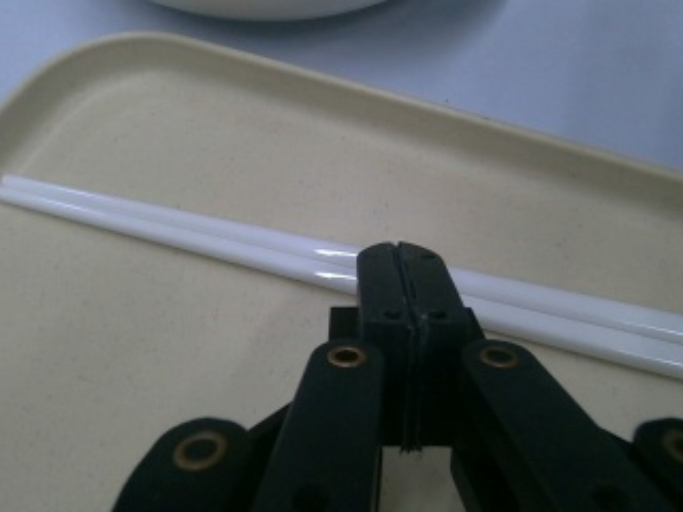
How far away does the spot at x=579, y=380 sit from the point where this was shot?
approximately 10.4 centimeters
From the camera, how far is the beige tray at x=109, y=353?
approximately 11.0 centimeters
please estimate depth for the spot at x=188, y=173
approximately 13.2 centimeters
